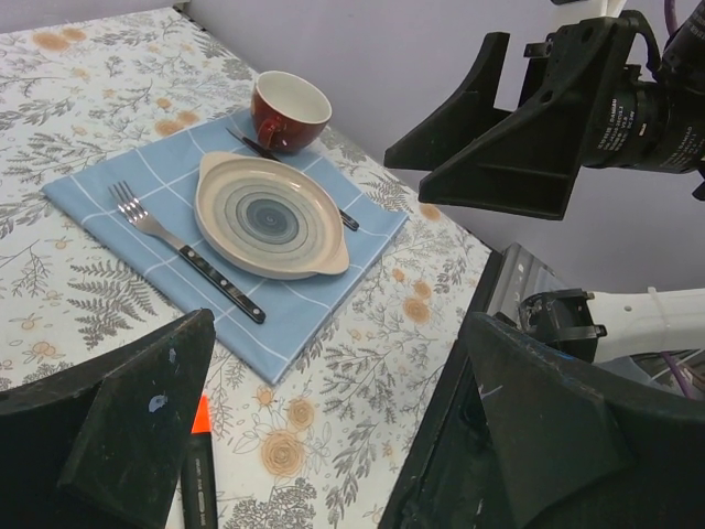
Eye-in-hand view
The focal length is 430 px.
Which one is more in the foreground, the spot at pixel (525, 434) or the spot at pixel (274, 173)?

spot at pixel (525, 434)

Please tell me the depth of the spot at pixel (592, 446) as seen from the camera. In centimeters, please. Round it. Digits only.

7

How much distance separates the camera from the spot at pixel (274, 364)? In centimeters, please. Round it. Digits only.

42

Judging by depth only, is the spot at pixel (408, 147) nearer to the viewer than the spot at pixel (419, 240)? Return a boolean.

True

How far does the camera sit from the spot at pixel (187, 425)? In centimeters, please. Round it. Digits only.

13

